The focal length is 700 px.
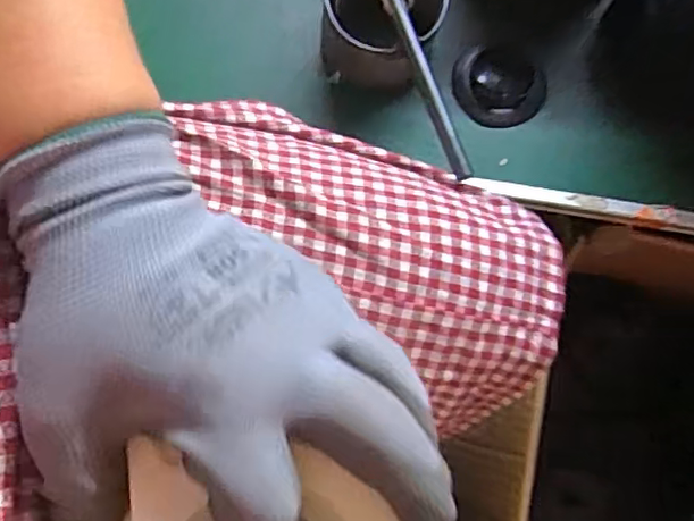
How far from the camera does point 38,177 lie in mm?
210

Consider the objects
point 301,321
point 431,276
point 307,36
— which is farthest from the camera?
point 307,36

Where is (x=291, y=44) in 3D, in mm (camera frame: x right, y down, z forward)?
(-38, -147, 471)

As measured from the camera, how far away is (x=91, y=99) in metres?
0.21

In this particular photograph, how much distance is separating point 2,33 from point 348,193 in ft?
0.64

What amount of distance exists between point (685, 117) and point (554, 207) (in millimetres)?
95

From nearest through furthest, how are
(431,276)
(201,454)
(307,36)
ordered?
(201,454) < (431,276) < (307,36)

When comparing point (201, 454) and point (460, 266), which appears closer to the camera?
point (201, 454)

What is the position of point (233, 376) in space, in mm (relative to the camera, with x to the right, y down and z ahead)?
(-32, 32, 194)

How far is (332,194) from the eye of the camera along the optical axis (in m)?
0.36

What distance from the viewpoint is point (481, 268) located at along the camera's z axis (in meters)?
0.36

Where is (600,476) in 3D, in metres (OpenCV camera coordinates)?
(0.233, 0.199, 0.655)

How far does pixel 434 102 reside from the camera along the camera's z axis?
406 mm

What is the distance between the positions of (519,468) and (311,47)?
32.3 centimetres

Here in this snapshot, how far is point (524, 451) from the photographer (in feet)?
1.61

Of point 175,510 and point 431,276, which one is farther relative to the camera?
point 431,276

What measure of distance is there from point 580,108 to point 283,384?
1.134 feet

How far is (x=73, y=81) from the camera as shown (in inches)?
8.21

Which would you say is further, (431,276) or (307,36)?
(307,36)

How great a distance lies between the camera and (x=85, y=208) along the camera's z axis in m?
0.21

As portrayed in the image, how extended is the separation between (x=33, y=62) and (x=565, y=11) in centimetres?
37.3

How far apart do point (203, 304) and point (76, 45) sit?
91 mm

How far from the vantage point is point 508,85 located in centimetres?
46.5
